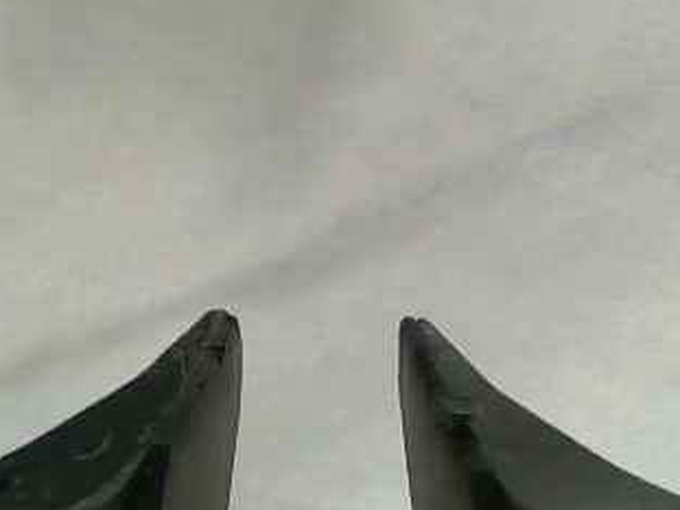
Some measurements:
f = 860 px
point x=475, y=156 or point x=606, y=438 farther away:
point x=606, y=438
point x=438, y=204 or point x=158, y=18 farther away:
point x=438, y=204
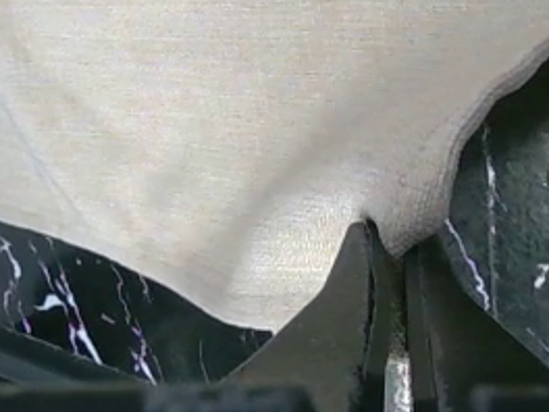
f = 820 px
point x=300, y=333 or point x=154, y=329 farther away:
point x=154, y=329
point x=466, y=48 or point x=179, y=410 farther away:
point x=466, y=48
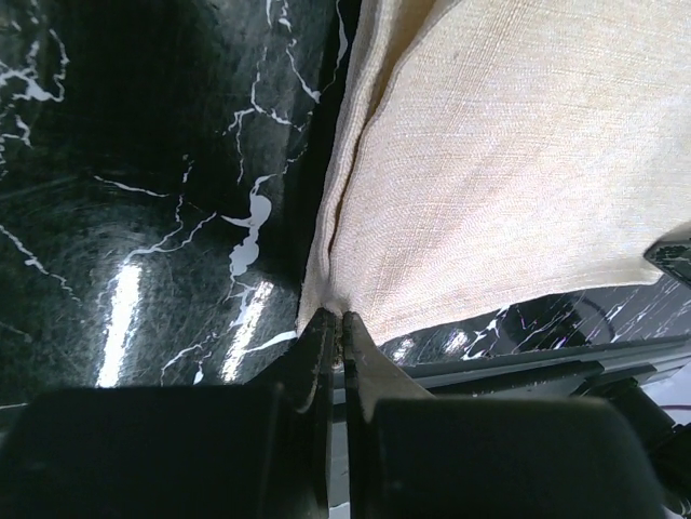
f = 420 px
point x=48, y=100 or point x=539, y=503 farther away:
point x=48, y=100
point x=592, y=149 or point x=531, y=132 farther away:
point x=592, y=149
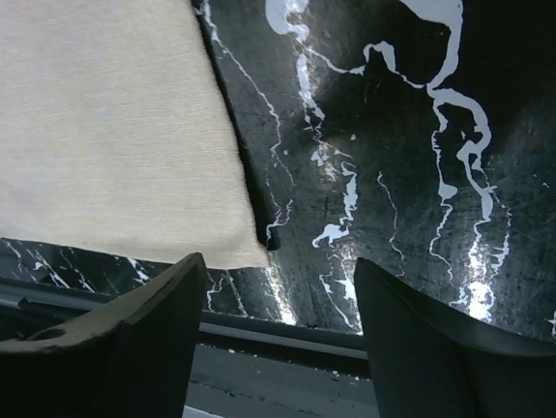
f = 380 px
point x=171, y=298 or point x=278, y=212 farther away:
point x=278, y=212
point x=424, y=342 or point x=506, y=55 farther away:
point x=506, y=55
